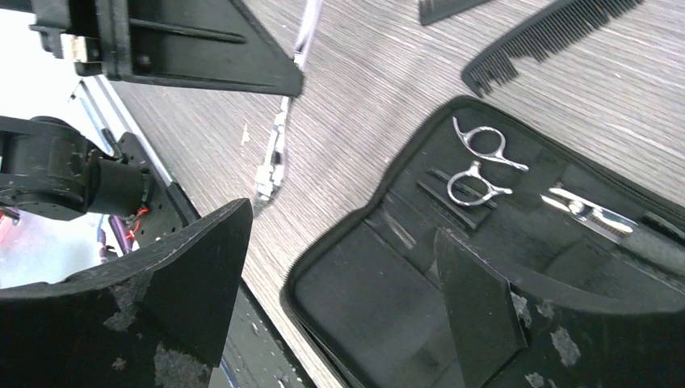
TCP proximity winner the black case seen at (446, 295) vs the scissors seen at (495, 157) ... the black case
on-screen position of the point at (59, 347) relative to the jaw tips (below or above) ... below
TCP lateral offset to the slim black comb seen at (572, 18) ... 16.1 centimeters to the right
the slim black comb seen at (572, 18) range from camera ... 24.0 centimeters
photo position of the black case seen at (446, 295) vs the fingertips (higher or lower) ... lower
